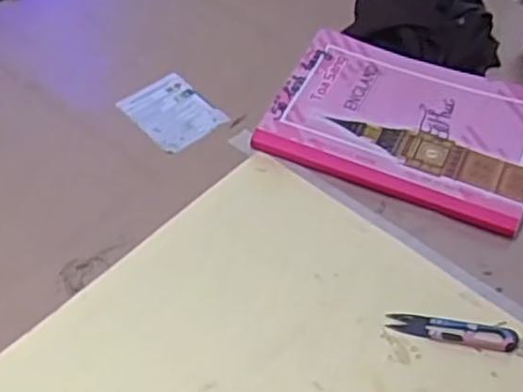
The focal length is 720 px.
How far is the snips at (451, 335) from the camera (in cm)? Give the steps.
Opposite edges: (386, 323), (519, 342)
Real size ≈ 10.7 cm
Size in pixels = √((519 − 386)² + (342 − 323)²) = 134 px
Depth = focal length × real size ÷ size in pixels = 720 × 10.7 ÷ 134 = 57.5 cm
